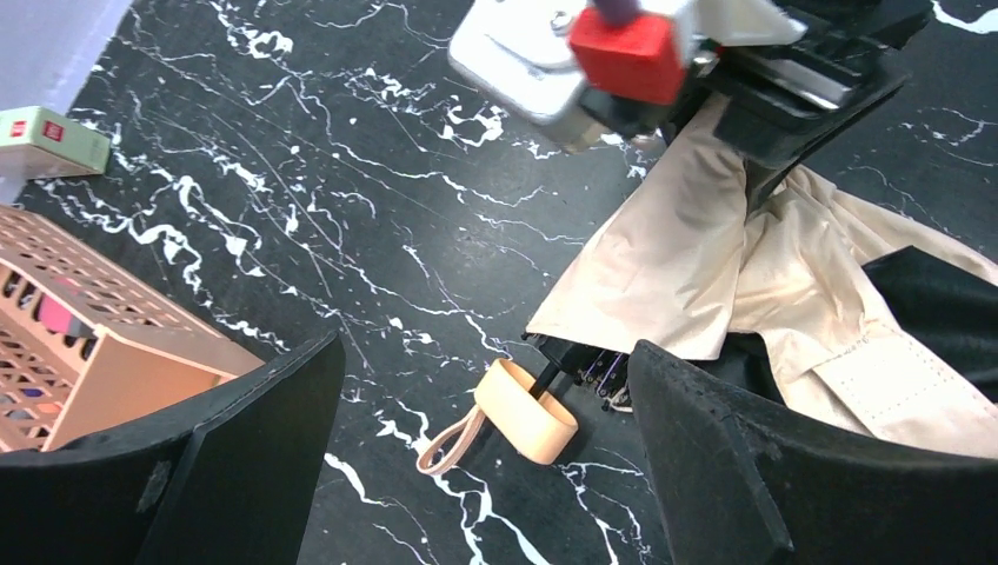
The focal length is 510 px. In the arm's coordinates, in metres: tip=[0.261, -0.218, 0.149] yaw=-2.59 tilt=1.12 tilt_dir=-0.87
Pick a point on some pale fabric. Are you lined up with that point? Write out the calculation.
Pale fabric: at (684, 276)
Going straight down, the gripper lands at: (548, 369)
Gap right in the picture ≈ 0.064 m
Gap up in the picture ≈ 0.036 m
Picture right, in the arm's axes = (cos(yaw), sin(yaw)) = (cos(-2.59), sin(-2.59)) = (-0.852, -0.524)
Picture up, in the arm's axes = (-sin(yaw), cos(yaw)) = (0.524, -0.852)
Move = gap right × picture right + gap up × picture up = 0.064 × (-0.852, -0.524) + 0.036 × (0.524, -0.852) = (-0.036, -0.064) m
New position = tip + move = (0.261, -0.218) + (-0.036, -0.064) = (0.225, -0.282) m
Length of the move = √((-0.036)² + (-0.064)²) = 0.073 m
Lined up (within 0.02 m)? 0.073 ≥ 0.02, so no
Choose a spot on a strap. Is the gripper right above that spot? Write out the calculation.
Strap: at (466, 426)
Going straight down, the gripper lands at: (548, 369)
Gap right in the picture ≈ -0.049 m
Gap up in the picture ≈ -0.028 m
Picture right, in the arm's axes = (cos(yaw), sin(yaw)) = (cos(-2.59), sin(-2.59)) = (-0.852, -0.524)
Picture up, in the arm's axes = (-sin(yaw), cos(yaw)) = (0.524, -0.852)
Move = gap right × picture right + gap up × picture up = -0.049 × (-0.852, -0.524) + (-0.028) × (0.524, -0.852) = (0.027, 0.050) m
New position = tip + move = (0.261, -0.218) + (0.027, 0.050) = (0.288, -0.168) m
Length of the move = √(0.027² + 0.050²) = 0.057 m
Lined up (within 0.02 m)? 0.057 ≥ 0.02, so no
